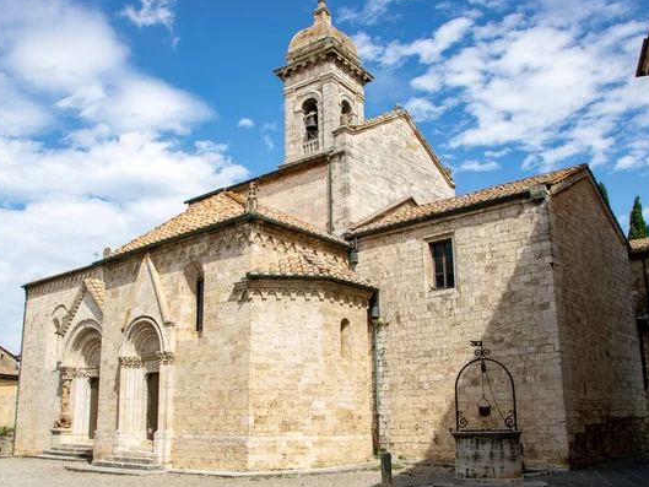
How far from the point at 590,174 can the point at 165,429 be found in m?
14.6

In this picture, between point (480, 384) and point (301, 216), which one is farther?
point (301, 216)

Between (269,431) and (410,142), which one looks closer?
(269,431)

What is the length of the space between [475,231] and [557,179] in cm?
255

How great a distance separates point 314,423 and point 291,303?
3.15 metres

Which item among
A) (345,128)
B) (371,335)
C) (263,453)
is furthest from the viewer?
(345,128)

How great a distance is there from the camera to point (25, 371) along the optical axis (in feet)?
90.2

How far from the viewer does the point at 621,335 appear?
19.4 metres

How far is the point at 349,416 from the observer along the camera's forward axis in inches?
663

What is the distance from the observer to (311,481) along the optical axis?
13.9 metres

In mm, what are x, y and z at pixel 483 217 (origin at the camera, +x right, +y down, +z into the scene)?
(4356, -704, 17044)

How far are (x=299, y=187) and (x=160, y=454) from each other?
1063 cm

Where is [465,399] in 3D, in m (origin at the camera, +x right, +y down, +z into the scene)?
(3.68, 4.07, 16.25)

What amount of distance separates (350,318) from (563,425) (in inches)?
242

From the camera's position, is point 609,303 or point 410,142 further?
point 410,142

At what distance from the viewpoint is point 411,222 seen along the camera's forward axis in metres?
18.4

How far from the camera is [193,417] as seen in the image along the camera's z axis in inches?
665

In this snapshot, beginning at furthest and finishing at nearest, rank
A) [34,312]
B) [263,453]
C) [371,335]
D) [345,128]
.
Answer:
[34,312]
[345,128]
[371,335]
[263,453]

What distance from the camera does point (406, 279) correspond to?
18.3 m

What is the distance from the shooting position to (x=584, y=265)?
17.7 meters

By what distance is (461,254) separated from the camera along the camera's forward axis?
17.3 meters

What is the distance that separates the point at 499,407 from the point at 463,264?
12.9 ft

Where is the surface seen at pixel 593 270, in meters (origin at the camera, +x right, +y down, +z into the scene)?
(7.81, 0.79, 18.19)
